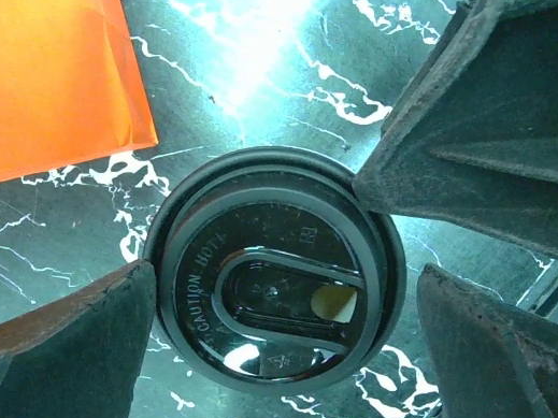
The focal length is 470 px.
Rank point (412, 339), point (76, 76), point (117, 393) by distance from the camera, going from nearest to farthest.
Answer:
point (117, 393) → point (76, 76) → point (412, 339)

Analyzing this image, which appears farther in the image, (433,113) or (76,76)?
(76,76)

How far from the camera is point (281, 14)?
251mm

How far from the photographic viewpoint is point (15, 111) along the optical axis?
125 mm

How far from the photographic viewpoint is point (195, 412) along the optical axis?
28.8 cm

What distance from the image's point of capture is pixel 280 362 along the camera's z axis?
5.82 inches

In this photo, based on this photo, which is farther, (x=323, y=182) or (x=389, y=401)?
(x=389, y=401)

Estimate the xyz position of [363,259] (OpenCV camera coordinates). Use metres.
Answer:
(0.025, 0.015, 0.136)

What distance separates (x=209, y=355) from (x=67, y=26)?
12.3 centimetres

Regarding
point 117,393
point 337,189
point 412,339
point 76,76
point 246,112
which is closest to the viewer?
point 117,393

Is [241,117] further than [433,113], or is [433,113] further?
[241,117]

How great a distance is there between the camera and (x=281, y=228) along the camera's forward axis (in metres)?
0.139

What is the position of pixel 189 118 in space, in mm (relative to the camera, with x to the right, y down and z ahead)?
(-49, -50, 260)

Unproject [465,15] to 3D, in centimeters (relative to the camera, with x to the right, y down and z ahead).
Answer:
(4.6, -4.8, 11.3)

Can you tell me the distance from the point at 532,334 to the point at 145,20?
24.1 cm

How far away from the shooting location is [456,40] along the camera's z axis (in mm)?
86

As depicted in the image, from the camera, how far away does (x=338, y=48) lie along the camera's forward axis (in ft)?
0.834

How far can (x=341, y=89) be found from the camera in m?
0.257

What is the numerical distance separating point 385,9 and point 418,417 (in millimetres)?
246

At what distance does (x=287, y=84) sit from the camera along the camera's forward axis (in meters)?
0.257

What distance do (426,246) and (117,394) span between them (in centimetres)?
20.1

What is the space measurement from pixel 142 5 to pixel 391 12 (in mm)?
135
